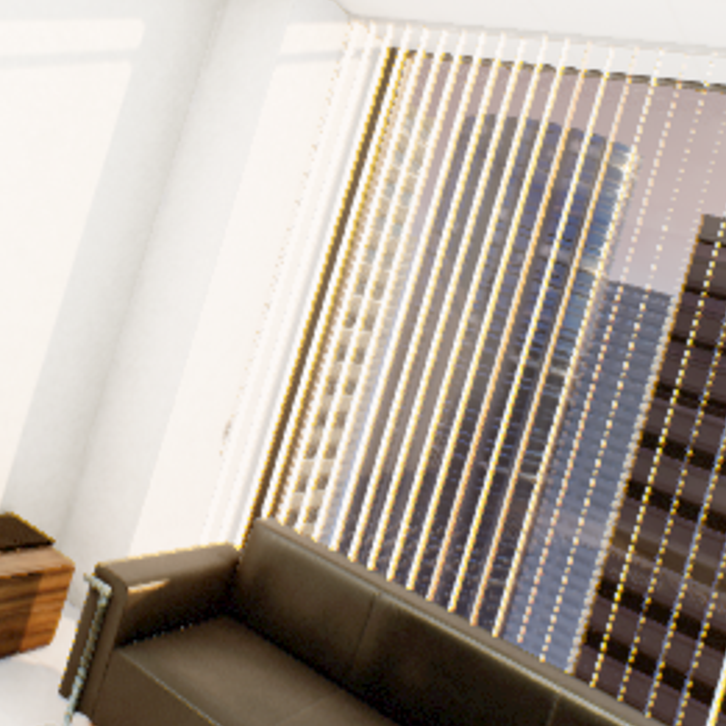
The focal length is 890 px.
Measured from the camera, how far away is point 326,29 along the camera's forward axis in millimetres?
4073

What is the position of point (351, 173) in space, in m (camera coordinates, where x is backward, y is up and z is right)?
(-4.67, 1.01, -0.08)

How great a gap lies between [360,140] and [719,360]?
56.6 m

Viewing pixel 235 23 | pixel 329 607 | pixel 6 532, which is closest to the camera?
pixel 329 607

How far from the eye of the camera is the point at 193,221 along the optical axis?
12.9ft

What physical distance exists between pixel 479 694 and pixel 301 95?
2.51 meters

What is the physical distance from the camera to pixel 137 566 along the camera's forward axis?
3.11 m

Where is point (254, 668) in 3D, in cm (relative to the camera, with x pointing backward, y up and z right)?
(-313, -97, -39)

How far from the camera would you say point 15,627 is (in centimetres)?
342

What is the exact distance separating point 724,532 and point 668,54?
57.5 m

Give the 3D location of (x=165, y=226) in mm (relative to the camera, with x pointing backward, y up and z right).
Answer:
(-4007, 638, -927)

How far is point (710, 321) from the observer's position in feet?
190

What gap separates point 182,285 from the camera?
395cm

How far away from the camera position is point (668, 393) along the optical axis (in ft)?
193

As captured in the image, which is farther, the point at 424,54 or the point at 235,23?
the point at 424,54

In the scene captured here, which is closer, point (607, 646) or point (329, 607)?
point (329, 607)

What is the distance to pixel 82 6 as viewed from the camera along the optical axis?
3.23 m

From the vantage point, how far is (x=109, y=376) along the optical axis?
13.4ft

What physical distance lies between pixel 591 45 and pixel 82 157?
2204 millimetres

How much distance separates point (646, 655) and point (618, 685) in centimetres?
248

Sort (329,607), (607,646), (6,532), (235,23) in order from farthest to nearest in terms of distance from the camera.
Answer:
1. (607,646)
2. (235,23)
3. (6,532)
4. (329,607)

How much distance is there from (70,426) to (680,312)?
58102mm
